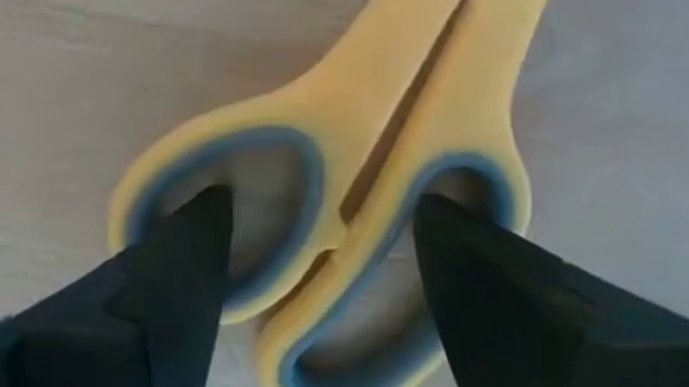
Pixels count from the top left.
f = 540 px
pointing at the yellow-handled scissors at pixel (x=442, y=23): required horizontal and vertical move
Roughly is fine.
right 0.02m, up 0.04m
